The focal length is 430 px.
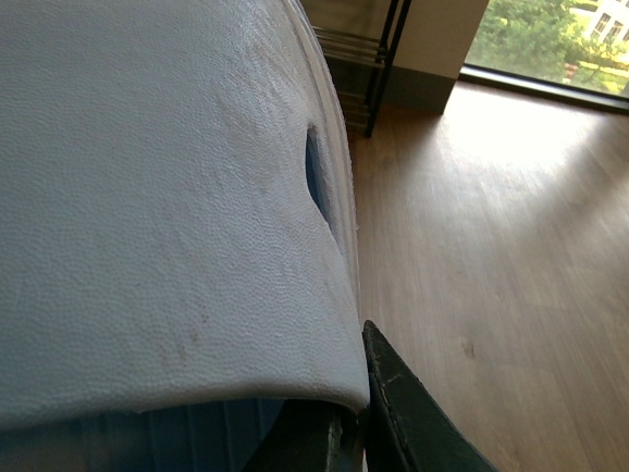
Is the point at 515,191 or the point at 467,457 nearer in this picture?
the point at 467,457

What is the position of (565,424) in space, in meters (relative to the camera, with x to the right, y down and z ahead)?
(0.386, 0.290, 0.657)

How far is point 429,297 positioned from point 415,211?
24.1 cm

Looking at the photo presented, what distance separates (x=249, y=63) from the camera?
0.265 feet

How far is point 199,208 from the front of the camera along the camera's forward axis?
0.064m

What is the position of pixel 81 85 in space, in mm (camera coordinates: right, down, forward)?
(-39, -25, 71)

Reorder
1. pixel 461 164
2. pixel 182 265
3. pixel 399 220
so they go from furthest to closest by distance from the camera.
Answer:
pixel 461 164 → pixel 399 220 → pixel 182 265

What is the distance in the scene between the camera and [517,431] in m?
0.633

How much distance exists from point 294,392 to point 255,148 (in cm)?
3.9

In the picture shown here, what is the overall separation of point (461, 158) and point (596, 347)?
0.595 metres

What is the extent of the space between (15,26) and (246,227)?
5.6 cm

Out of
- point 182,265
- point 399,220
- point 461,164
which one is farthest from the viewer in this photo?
point 461,164

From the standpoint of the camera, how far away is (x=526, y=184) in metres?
1.158

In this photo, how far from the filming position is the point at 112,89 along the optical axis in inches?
2.81

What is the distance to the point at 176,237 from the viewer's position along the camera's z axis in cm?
6.2

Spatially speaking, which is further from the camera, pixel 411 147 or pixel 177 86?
pixel 411 147

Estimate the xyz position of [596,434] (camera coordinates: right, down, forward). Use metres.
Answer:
(0.434, 0.305, 0.656)

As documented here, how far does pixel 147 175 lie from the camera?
0.212 feet

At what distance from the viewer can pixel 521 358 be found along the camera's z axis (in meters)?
0.729

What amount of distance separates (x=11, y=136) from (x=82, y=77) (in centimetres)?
1.6

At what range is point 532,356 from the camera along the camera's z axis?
73.5 centimetres

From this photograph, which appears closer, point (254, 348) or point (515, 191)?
point (254, 348)

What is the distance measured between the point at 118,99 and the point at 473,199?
1.063 m
